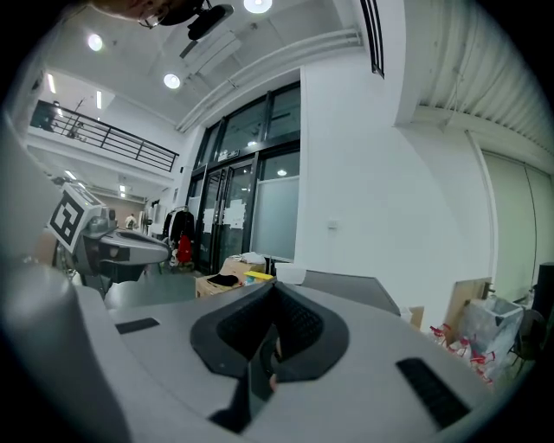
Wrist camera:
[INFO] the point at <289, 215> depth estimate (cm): 190
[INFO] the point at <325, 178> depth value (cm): 136
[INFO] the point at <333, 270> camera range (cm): 120
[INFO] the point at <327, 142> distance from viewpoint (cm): 139
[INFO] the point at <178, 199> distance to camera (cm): 334
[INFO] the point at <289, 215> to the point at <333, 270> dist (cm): 98
